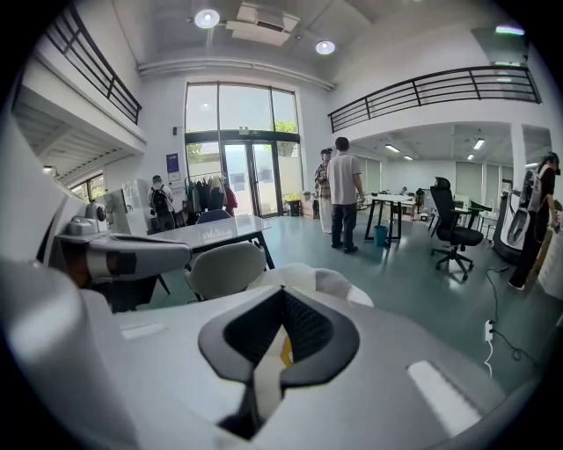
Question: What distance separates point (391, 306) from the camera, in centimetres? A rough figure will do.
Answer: About 81 centimetres.

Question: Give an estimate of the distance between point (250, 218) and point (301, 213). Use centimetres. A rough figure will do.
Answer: About 318 centimetres.

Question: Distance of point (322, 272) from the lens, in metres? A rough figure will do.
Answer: About 0.84 metres.

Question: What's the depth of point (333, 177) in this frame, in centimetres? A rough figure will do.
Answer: About 161 centimetres.

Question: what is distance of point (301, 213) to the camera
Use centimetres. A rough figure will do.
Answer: About 425 centimetres.

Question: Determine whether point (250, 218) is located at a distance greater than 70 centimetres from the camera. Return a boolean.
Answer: True

